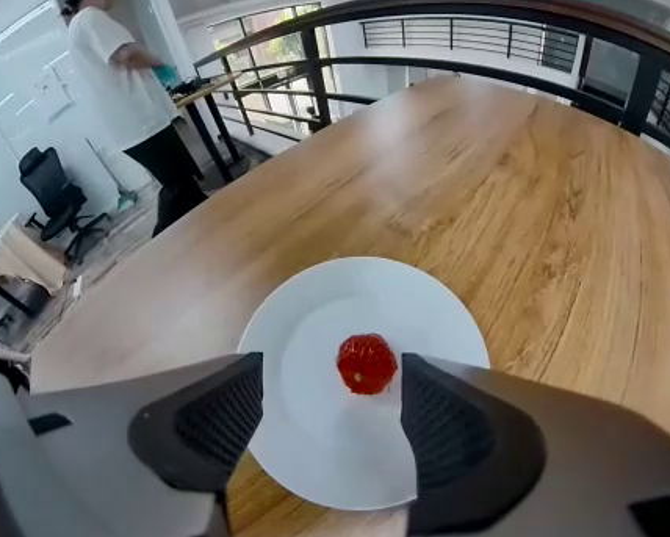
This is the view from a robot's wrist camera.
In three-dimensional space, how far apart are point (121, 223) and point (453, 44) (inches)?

About 257.7 inches, straight-line.

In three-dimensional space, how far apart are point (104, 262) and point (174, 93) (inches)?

About 57.7 inches, straight-line.

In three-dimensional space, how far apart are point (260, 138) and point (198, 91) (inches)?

About 31.8 inches, straight-line.

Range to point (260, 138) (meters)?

1.902 meters, roughly.

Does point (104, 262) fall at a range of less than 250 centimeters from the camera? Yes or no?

yes

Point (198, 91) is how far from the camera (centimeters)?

Its depth is about 111.9 centimeters.

